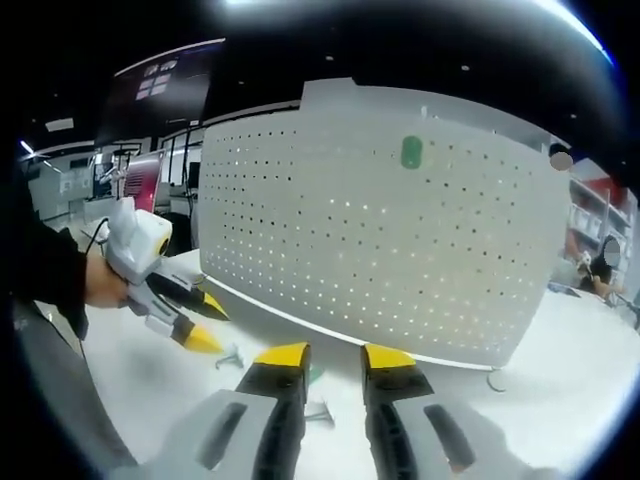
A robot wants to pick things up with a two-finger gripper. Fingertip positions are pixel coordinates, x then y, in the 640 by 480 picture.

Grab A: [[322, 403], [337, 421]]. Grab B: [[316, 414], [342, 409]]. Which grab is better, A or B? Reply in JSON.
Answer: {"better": "B", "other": "slips"}

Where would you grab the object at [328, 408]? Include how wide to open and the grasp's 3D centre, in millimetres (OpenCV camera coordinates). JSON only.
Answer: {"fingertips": [[319, 414], [339, 409]], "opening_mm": 28, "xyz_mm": [-2, 207, 201]}

